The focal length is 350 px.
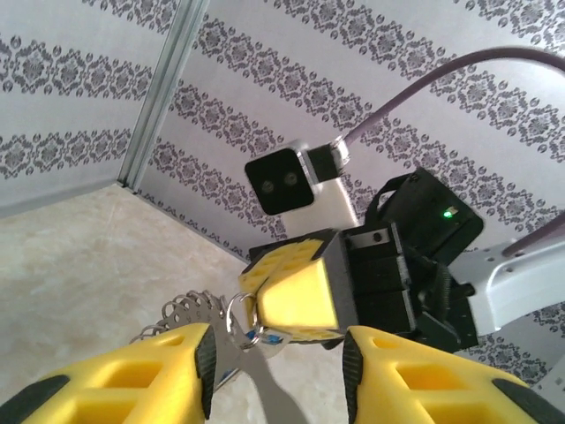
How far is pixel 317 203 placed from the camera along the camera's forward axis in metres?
0.236

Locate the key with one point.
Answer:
(263, 380)

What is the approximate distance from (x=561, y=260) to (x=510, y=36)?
461 mm

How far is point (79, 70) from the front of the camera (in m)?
0.523

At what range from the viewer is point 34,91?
472mm

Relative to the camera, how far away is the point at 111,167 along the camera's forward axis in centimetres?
73.1

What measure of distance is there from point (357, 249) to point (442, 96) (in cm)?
51.4

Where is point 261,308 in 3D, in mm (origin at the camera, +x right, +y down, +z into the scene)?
(-7, 42, 156)

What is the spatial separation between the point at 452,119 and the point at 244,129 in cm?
39.1

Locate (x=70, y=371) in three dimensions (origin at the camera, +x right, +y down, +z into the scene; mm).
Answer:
(-40, 30, 66)

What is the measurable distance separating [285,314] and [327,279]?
0.088 feet

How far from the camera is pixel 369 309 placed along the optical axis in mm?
208

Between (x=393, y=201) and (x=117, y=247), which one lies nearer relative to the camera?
(x=393, y=201)

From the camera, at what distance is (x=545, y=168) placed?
0.606m

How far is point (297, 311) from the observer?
0.159 m

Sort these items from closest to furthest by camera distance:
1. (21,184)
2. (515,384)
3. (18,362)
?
(515,384) < (18,362) < (21,184)

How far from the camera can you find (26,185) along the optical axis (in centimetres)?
54.4

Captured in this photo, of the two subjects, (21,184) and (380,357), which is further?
(21,184)
